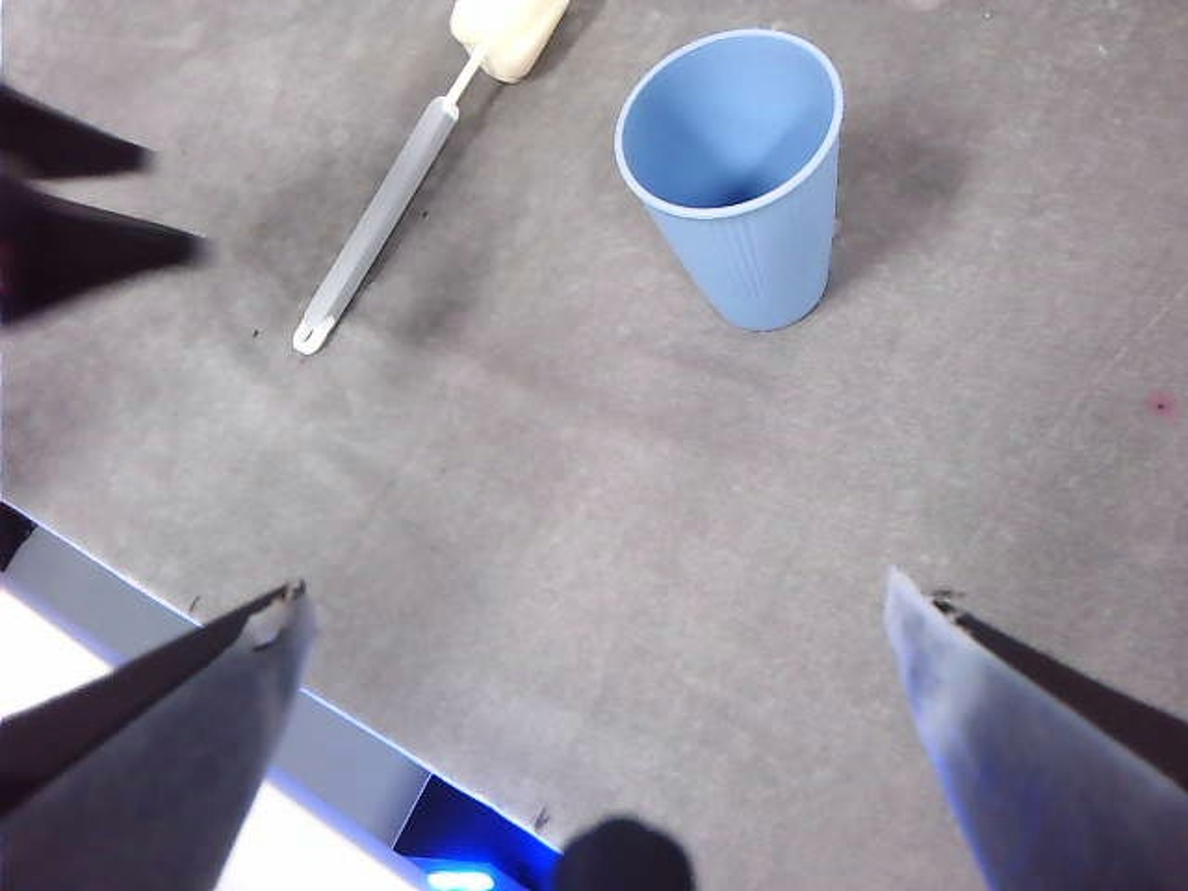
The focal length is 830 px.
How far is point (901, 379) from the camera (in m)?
0.363
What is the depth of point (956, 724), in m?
0.103
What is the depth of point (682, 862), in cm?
9.4
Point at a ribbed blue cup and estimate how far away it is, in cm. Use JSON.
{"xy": [728, 130], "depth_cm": 35.6}
